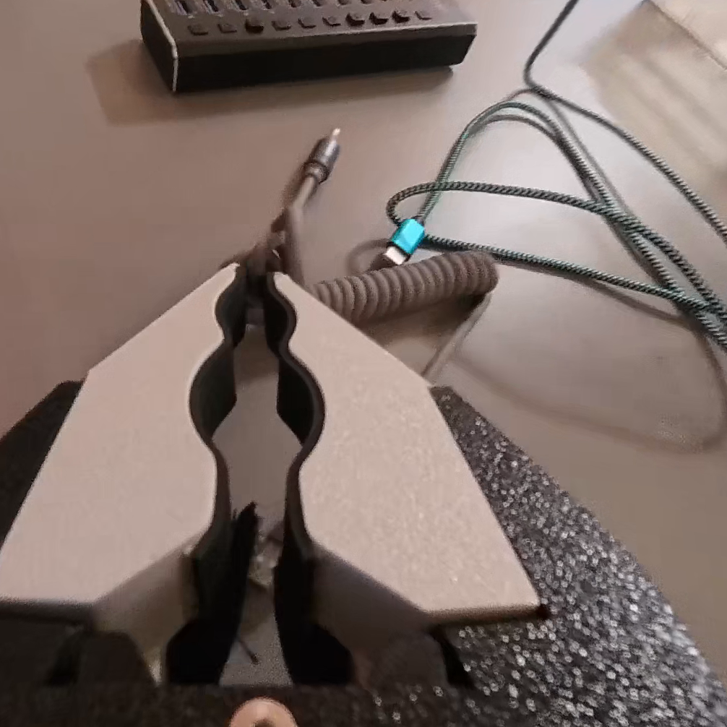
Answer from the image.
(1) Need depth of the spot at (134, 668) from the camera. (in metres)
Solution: Close to 0.06 m.
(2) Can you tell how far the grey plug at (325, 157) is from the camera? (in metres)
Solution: Its depth is about 0.25 m.
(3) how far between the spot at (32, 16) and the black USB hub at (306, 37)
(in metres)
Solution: Around 0.13 m, point to point.
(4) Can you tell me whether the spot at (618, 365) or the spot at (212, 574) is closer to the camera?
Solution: The spot at (212, 574), it seems.
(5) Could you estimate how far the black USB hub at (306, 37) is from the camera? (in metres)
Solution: It's 0.26 m away.
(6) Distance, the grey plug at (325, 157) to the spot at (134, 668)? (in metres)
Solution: Looks like 0.22 m.
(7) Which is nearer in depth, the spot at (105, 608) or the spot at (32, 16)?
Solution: The spot at (105, 608), by the look of it.
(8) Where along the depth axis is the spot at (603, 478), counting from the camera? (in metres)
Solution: It's roughly 0.22 m from the lens.
